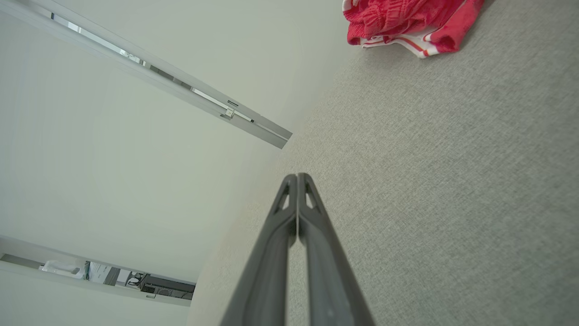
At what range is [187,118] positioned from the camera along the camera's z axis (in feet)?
2.452

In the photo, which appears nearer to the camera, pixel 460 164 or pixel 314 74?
pixel 460 164

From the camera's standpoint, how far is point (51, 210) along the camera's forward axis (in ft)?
2.914

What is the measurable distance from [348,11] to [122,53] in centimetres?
66.9

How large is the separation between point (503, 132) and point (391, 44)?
0.199 m

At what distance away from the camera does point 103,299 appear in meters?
0.872

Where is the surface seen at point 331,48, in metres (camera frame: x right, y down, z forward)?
(0.131, -0.345, 0.671)

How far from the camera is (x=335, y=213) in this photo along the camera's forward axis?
0.789 feet

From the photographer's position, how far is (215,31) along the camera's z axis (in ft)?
2.036

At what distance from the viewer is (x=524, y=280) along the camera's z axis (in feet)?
0.362

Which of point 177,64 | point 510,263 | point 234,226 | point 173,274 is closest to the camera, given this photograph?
point 510,263

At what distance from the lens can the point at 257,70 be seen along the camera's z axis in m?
0.687

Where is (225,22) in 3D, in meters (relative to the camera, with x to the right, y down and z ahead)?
(-0.172, -0.387, 0.612)

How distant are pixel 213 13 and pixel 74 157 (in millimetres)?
707

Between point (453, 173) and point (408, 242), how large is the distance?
60 mm

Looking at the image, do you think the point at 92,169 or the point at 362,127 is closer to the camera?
the point at 362,127

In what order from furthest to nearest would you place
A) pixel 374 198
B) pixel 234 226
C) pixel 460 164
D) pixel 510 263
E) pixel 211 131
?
pixel 211 131
pixel 234 226
pixel 374 198
pixel 460 164
pixel 510 263

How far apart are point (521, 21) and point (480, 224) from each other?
6.09 inches

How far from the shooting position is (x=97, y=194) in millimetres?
869

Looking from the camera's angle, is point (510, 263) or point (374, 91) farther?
point (374, 91)

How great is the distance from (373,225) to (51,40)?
0.923m

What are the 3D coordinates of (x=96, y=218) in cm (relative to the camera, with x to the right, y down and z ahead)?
(-81.8, 23.9, 93.3)

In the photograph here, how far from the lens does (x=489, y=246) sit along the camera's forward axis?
0.127 meters
